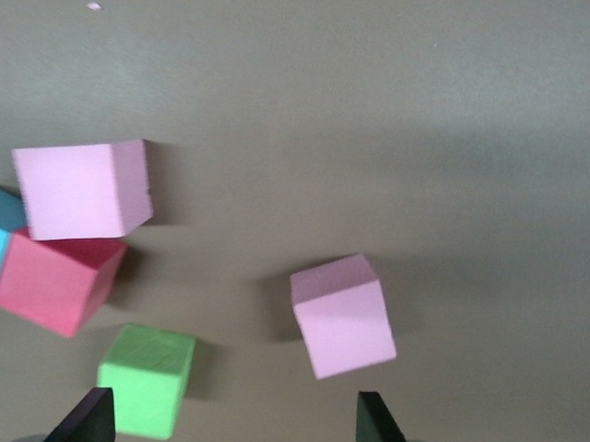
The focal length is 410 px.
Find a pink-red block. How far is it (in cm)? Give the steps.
Pixel: (56, 282)
Edge pixels: (7, 257), (108, 294)
Apparent span = √((108 − 7)² + (294 − 257)²) = 108 px
Real span ≈ 7.7 cm
Depth = focal length × real span ÷ apparent span = 410 × 7.7 ÷ 108 = 29.2 cm
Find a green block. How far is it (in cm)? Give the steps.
Pixel: (146, 365)
Edge pixels: (129, 433), (153, 328)
Apparent span = √((153 − 129)² + (433 − 328)²) = 108 px
Real span ≈ 8.3 cm
Depth = focal length × real span ÷ apparent span = 410 × 8.3 ÷ 108 = 31.5 cm
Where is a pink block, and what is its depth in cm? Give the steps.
Pixel: (338, 301)
Edge pixels: (328, 263), (356, 368)
Apparent span = √((356 − 328)² + (368 − 263)²) = 109 px
Real span ≈ 8.1 cm
Depth = focal length × real span ÷ apparent span = 410 × 8.1 ÷ 109 = 30.5 cm
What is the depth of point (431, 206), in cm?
31.6
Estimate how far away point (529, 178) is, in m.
0.307
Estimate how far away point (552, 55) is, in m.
0.281
